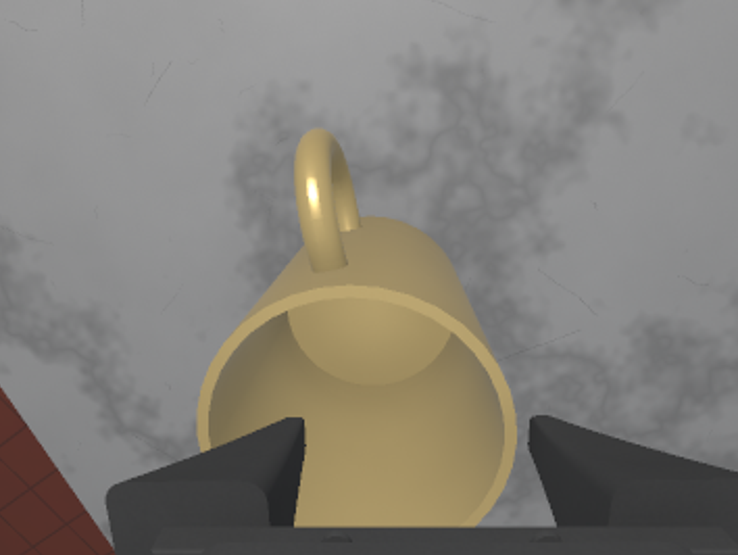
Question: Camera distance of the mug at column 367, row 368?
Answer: About 236 mm

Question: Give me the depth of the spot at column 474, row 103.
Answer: About 208 mm

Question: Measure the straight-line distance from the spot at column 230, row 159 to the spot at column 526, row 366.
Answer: About 160 mm

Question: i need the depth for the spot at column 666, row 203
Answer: About 215 mm

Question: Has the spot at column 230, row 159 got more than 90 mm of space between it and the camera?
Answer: Yep

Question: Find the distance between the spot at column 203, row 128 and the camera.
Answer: About 215 mm

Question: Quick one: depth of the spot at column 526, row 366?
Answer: About 237 mm

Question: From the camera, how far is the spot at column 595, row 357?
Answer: About 234 mm

